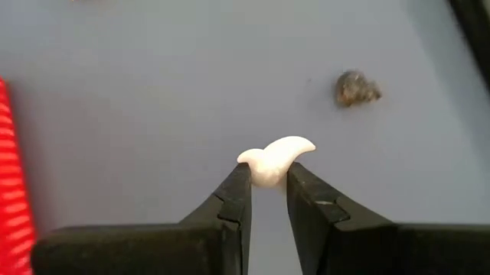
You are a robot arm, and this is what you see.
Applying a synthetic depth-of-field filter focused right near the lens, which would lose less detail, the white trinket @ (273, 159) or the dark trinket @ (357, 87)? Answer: the white trinket
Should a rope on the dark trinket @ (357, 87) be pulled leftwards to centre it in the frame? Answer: yes
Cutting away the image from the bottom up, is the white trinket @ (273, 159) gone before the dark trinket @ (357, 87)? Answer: yes
